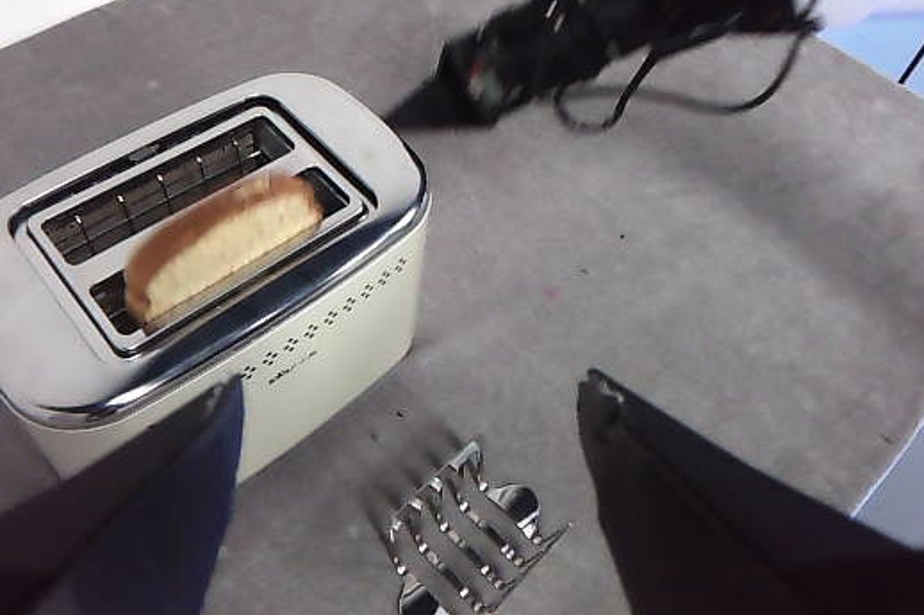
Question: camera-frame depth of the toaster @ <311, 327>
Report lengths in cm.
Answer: 43.4 cm

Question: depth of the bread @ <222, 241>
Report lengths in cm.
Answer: 39.2 cm

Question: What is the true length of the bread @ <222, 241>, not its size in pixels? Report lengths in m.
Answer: 0.109 m

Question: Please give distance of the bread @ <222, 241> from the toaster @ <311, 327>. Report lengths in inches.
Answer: 2.9 in

